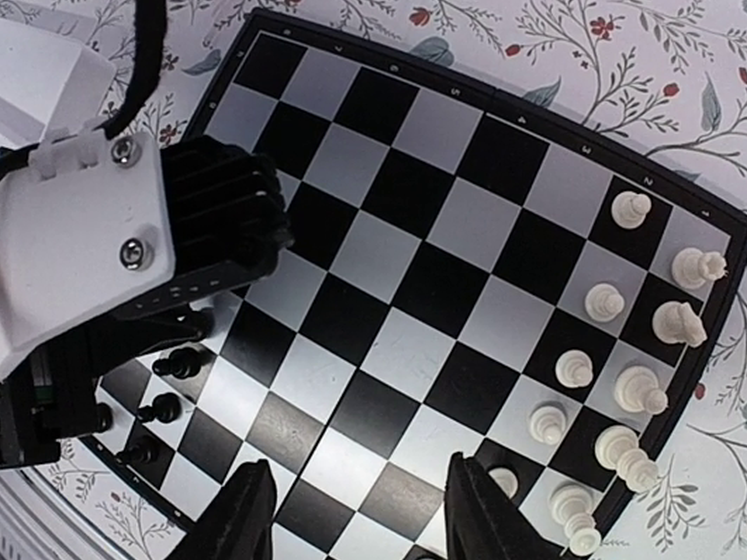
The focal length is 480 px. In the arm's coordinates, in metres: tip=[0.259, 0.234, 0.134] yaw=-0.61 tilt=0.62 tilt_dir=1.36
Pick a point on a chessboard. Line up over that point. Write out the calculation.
Chessboard: at (403, 338)
Where the gripper would land: (424, 388)
Offset right in the picture ~ -0.009 m
Offset up in the picture ~ 0.022 m
Picture right, in the arm's axes = (cos(yaw), sin(yaw)) = (cos(-0.61), sin(-0.61)) = (0.820, -0.573)
Picture up, in the arm's axes = (-sin(yaw), cos(yaw)) = (0.573, 0.820)
Move = offset right * picture right + offset up * picture up = -0.009 * (0.820, -0.573) + 0.022 * (0.573, 0.820) = (0.005, 0.023) m
New position = tip + move = (0.259, 0.234) + (0.005, 0.023) = (0.264, 0.257) m
Distance to move = sqrt(0.005**2 + 0.023**2) = 0.024 m
Lined up before moving (within 0.02 m)? 0.024 >= 0.02, so no
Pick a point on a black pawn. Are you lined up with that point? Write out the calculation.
Black pawn: at (166, 407)
Where the gripper would land: (424, 388)
Offset right in the picture ~ -0.130 m
Offset up in the picture ~ -0.016 m
Picture right, in the arm's axes = (cos(yaw), sin(yaw)) = (cos(-0.61), sin(-0.61)) = (0.820, -0.573)
Picture up, in the arm's axes = (-sin(yaw), cos(yaw)) = (0.573, 0.820)
Move = offset right * picture right + offset up * picture up = -0.130 * (0.820, -0.573) + (-0.016) * (0.573, 0.820) = (-0.116, 0.061) m
New position = tip + move = (0.259, 0.234) + (-0.116, 0.061) = (0.143, 0.295) m
Distance to move = sqrt((-0.116)**2 + 0.061**2) = 0.131 m
Lined up (within 0.02 m)? 0.131 >= 0.02, so no
